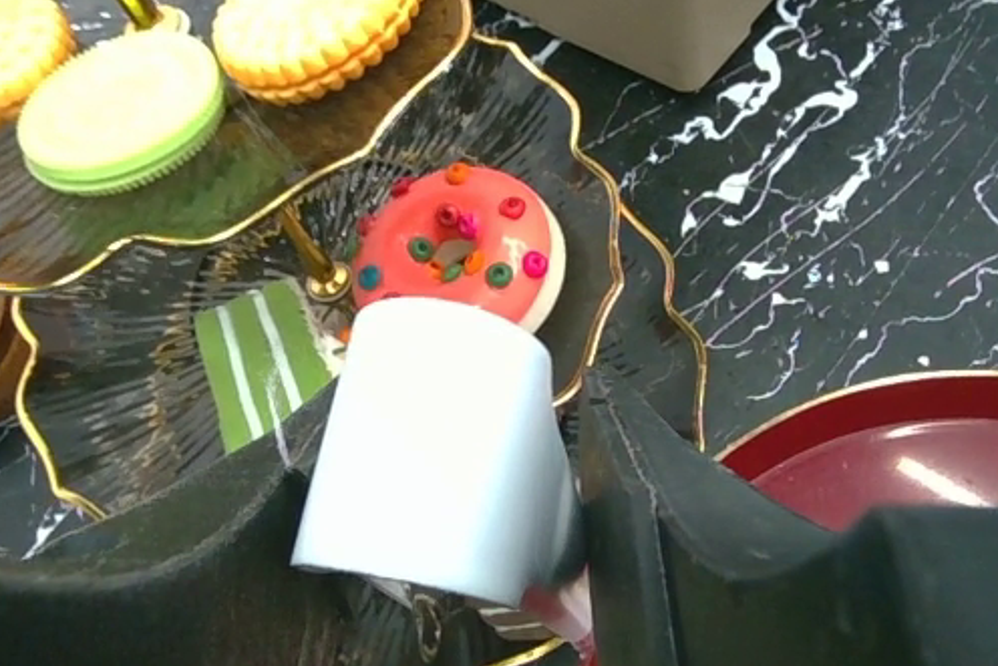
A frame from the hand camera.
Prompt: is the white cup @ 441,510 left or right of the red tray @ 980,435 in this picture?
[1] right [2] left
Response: 2

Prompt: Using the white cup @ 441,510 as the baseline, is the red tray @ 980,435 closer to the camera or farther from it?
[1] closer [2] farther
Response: 2

